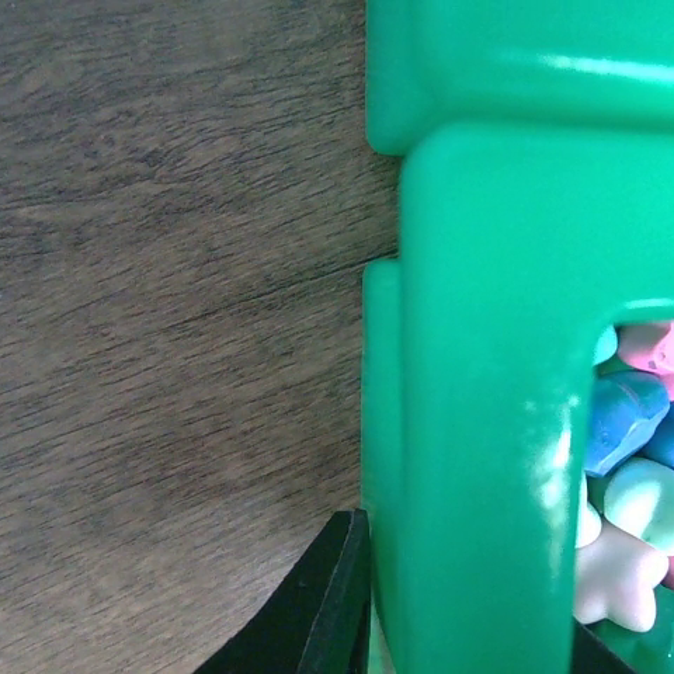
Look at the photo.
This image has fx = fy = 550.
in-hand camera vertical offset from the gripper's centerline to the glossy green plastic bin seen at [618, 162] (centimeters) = 7 up
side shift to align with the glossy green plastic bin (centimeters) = 2 right
